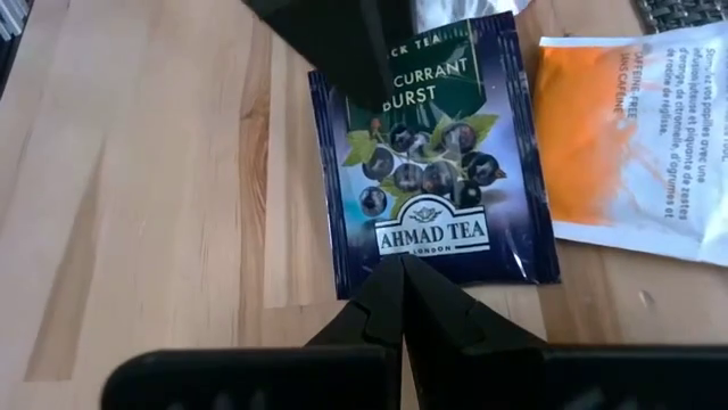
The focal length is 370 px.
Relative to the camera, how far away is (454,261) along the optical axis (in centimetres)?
9.8

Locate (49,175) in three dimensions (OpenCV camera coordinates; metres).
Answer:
(-0.155, -0.015, 0.177)

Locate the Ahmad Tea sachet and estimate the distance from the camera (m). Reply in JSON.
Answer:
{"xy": [438, 171], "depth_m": 0.099}

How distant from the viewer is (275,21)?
9.3 cm

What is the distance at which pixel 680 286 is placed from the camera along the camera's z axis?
8.1 centimetres

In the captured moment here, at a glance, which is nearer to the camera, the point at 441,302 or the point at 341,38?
the point at 441,302

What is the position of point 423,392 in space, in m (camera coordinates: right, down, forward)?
(0.012, 0.041, 0.081)

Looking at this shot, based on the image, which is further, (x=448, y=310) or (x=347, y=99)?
(x=347, y=99)

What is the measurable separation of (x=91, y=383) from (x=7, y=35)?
0.729 feet

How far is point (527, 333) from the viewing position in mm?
62

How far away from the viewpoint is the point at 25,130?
0.192 m

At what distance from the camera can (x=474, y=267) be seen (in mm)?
95

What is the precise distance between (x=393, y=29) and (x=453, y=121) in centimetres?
4.2

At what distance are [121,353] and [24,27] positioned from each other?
222mm

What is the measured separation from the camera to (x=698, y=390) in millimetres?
36

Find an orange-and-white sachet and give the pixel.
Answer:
(631, 144)

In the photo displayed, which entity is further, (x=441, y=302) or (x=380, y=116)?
(x=380, y=116)

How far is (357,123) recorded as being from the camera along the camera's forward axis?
0.357 feet
